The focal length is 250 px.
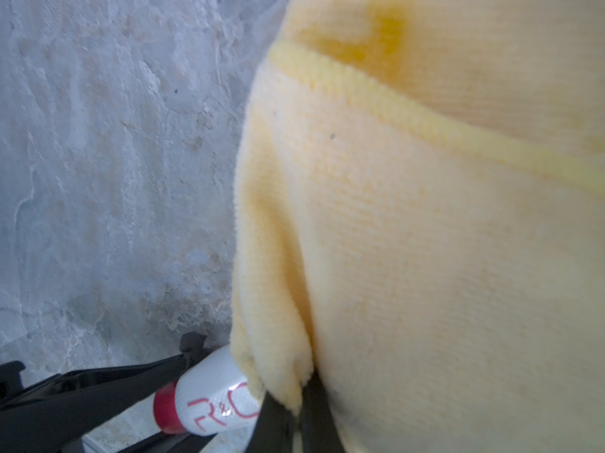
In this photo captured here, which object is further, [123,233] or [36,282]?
[36,282]

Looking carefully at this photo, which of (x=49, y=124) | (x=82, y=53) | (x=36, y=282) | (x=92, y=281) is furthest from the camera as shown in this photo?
(x=36, y=282)

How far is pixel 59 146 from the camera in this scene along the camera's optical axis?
15.3cm

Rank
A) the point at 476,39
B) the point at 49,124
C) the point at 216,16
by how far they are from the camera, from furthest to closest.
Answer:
the point at 49,124 > the point at 216,16 > the point at 476,39

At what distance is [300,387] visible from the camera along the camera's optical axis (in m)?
0.073

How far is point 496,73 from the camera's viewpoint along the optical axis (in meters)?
0.061

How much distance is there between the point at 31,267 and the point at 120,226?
0.405ft

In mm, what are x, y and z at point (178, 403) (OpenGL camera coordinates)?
(-57, -76, -117)

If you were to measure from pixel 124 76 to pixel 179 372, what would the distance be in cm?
13.8

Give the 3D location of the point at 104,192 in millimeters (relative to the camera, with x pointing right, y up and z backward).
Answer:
(-115, 18, -147)

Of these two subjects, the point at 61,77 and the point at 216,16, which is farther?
the point at 61,77

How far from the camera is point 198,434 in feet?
0.395

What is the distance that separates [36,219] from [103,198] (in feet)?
0.264

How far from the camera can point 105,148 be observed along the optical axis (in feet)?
0.455

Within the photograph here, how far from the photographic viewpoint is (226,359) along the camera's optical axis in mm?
109

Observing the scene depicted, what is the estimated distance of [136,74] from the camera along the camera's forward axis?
0.120 m

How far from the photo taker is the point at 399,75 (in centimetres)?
6.1

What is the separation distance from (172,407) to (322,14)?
15.4 cm

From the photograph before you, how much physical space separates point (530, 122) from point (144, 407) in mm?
259

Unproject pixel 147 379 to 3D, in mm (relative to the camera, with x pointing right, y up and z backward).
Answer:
(-72, -66, -118)

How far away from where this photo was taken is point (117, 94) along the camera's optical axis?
127 mm

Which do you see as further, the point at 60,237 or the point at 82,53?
the point at 60,237

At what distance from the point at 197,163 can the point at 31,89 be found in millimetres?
125
